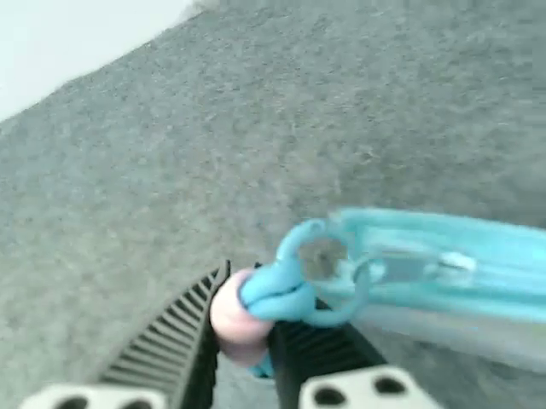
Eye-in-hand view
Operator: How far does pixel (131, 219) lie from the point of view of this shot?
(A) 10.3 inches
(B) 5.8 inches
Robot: A
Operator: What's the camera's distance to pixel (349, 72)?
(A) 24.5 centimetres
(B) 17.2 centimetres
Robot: A
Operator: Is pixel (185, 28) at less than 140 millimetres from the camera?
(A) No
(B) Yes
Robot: A
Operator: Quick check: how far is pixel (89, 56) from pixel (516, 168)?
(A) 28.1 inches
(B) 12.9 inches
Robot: B
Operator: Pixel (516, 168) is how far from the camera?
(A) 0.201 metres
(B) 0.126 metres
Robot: A
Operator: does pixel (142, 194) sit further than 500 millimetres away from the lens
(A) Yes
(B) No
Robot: B
